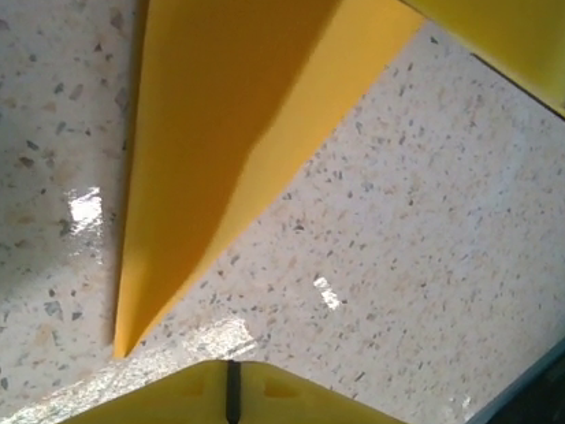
At what distance from the camera does the spot at (318, 398) appear? I need it in m. Tell me briefly.
Answer:
About 0.076 metres.
What depth would a depth sensor at the camera report for the spot at (342, 357)? I need it in m. Answer in a sentence.
Answer:
It's roughly 0.197 metres from the lens.
Compare the spot at (123, 75) with the spot at (267, 276): which one is closer to the camera? Tell me briefly.
Answer:
The spot at (123, 75).
So how far away from us is the spot at (0, 204) in this picture? I need it in m. Tell me briefly.
Answer:
Approximately 0.090 metres.
